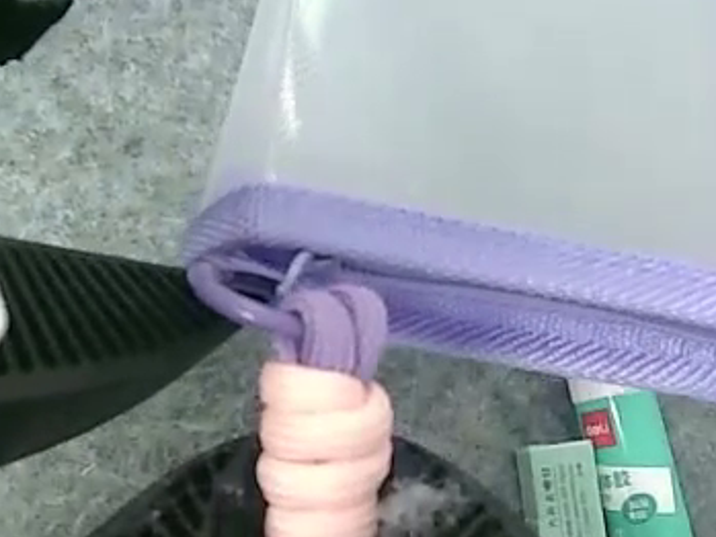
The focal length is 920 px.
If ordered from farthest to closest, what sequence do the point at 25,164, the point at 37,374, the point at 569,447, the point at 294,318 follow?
the point at 25,164 > the point at 569,447 > the point at 294,318 > the point at 37,374

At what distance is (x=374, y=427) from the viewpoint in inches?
4.75

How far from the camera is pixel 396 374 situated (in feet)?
0.78

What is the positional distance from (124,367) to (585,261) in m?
0.08

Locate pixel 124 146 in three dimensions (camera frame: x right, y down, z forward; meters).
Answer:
(-0.062, -0.032, 0.249)

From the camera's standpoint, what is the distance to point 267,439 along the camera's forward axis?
0.12 m

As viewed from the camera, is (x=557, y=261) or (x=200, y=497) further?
(x=557, y=261)

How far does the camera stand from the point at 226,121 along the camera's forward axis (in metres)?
0.24

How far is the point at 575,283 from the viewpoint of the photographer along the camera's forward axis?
149mm

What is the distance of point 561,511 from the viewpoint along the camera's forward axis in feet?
0.71

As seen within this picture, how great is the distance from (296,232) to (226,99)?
0.13 meters

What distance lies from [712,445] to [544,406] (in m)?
0.05

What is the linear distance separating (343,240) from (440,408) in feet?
0.35

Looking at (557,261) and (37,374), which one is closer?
(37,374)

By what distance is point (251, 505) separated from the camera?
11.7cm

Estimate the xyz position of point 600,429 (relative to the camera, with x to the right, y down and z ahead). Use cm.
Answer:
(5.9, 3.9, 22.2)

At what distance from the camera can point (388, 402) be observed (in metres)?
0.13
